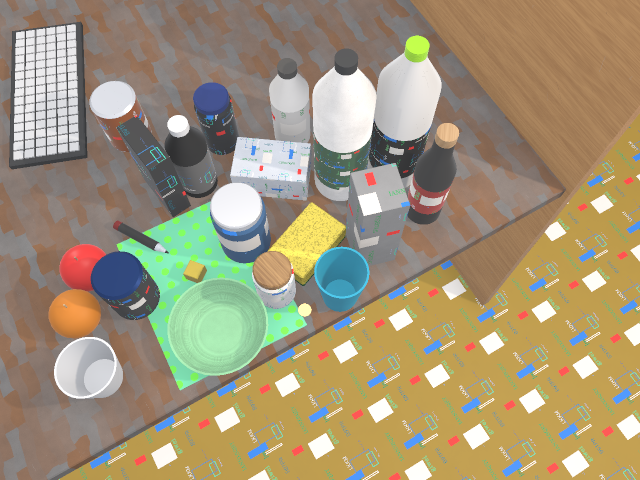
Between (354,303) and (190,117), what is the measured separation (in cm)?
45.8

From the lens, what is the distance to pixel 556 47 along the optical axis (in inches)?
36.03

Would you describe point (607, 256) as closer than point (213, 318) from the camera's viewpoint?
No

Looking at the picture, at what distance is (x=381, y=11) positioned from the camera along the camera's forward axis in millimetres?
1216

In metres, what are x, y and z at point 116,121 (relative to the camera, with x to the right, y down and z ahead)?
(-0.328, -0.191, 1.003)

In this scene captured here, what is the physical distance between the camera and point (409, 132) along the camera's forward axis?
0.90 metres

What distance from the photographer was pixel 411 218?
1.03 meters

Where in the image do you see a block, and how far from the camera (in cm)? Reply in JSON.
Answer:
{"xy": [195, 271], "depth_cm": 97.6}

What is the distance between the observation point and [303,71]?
1160 mm

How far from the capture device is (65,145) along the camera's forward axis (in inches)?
42.46

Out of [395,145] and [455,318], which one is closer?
[395,145]

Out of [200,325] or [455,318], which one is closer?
[200,325]

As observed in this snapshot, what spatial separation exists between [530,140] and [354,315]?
0.72m

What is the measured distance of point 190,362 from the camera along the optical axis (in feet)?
3.01

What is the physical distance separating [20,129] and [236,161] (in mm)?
404

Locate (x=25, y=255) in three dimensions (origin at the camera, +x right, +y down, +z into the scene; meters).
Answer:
(-0.481, 0.025, 1.016)

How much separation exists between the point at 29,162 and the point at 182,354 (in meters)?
0.45

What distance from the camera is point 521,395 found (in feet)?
5.08
